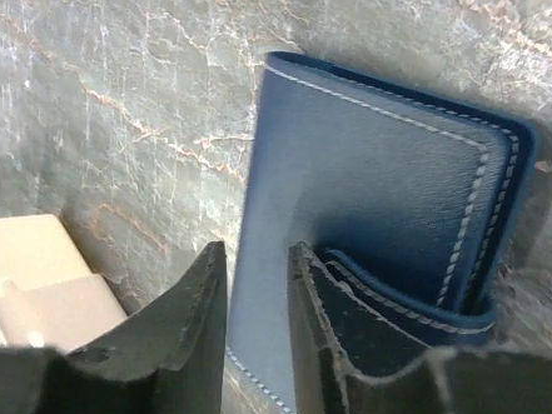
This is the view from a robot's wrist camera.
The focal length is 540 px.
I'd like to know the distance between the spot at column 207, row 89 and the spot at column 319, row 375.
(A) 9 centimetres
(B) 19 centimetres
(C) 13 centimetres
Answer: (C) 13 centimetres
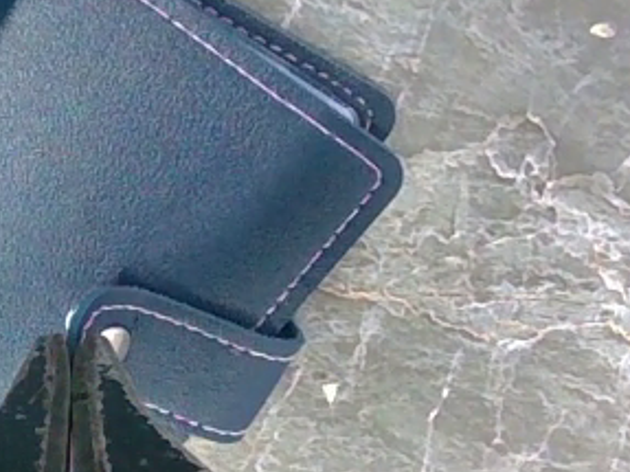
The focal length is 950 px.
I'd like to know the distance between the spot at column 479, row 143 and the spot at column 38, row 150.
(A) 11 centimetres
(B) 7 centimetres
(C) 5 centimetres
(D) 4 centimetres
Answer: (B) 7 centimetres
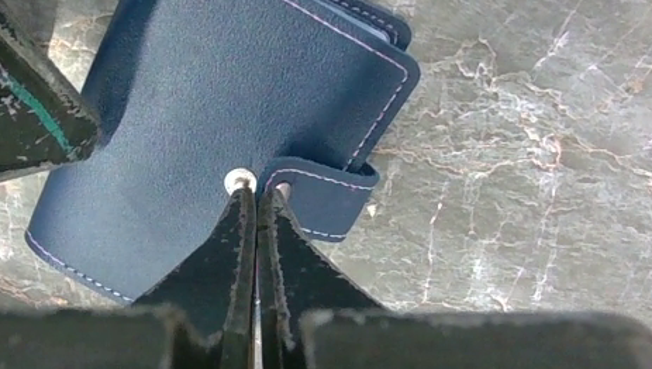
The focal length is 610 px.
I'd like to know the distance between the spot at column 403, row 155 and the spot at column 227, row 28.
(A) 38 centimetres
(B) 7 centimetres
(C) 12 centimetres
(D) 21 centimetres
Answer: (B) 7 centimetres
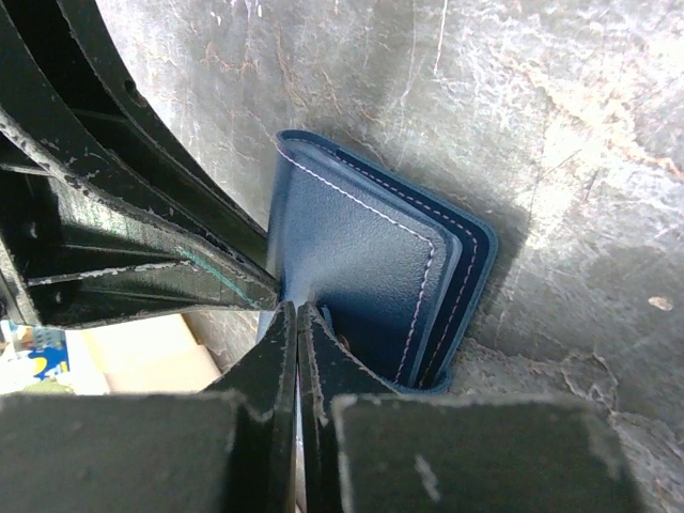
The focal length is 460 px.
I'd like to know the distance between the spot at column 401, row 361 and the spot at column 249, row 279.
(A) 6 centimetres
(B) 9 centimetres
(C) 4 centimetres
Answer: (A) 6 centimetres
